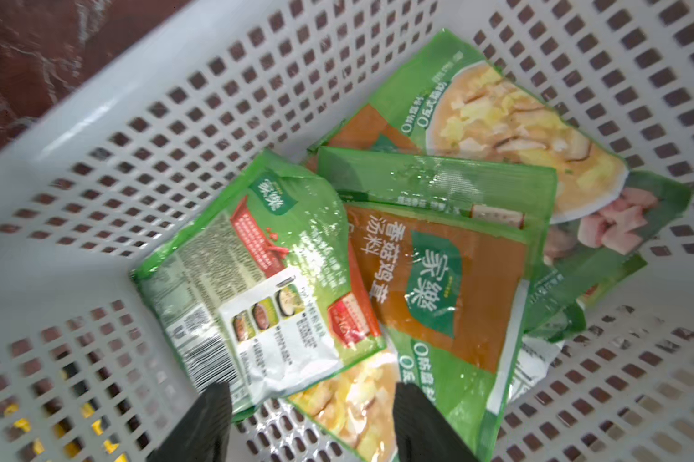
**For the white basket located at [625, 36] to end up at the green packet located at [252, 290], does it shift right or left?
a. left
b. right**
a. left

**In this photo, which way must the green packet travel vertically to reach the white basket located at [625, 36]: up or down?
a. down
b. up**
b. up

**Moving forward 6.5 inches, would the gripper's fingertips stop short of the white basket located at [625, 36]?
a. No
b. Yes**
a. No

